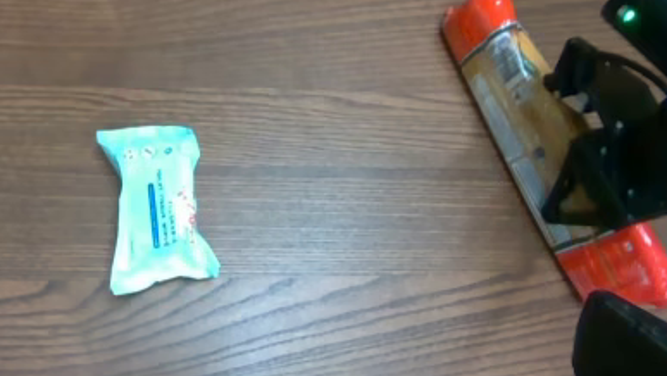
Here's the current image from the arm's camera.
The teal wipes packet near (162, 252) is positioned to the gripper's left.
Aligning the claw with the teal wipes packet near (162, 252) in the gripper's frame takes 8cm left and 19cm down.
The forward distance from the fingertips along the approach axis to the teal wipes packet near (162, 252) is 25cm.
